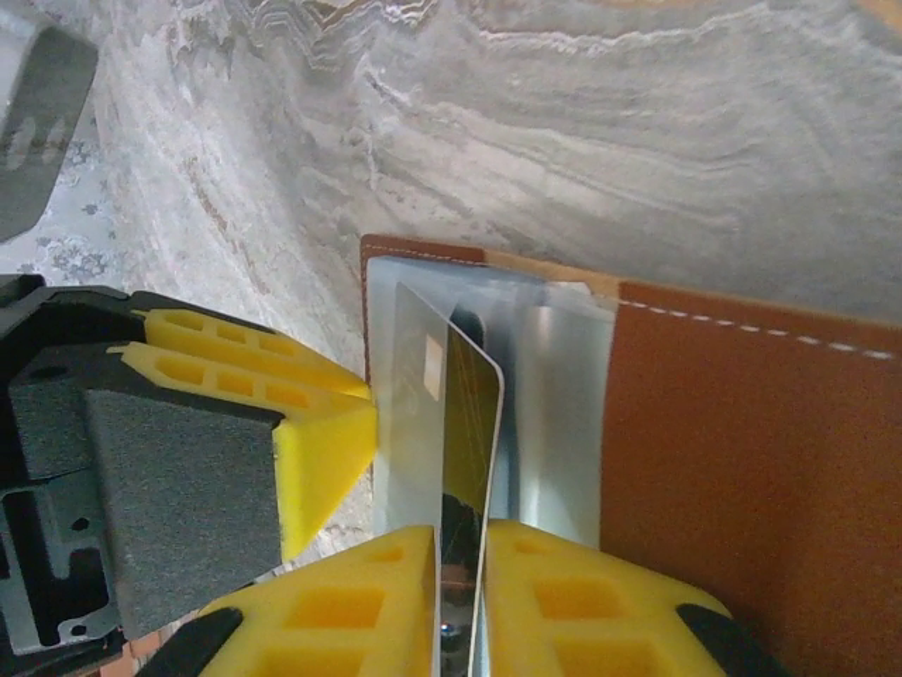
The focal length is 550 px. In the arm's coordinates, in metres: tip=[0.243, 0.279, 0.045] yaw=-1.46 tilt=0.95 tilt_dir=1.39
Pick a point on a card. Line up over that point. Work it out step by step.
Card: at (458, 408)
Going straight down, the gripper lands at: (533, 514)
Gap right in the picture ≈ -0.019 m
Gap up in the picture ≈ 0.016 m
Picture right, in the arm's axes = (cos(yaw), sin(yaw)) = (cos(-1.46), sin(-1.46)) = (0.111, -0.994)
Picture up, in the arm's axes = (-sin(yaw), cos(yaw)) = (0.994, 0.111)
Move = gap right * picture right + gap up * picture up = -0.019 * (0.111, -0.994) + 0.016 * (0.994, 0.111) = (0.014, 0.021) m
Goal = tip + move = (0.243, 0.279) + (0.014, 0.021) = (0.257, 0.300) m
Distance to move = sqrt(0.014^2 + 0.021^2) = 0.025 m
Lined up to begin with (within 0.02 m)? 0.025 >= 0.02, so no
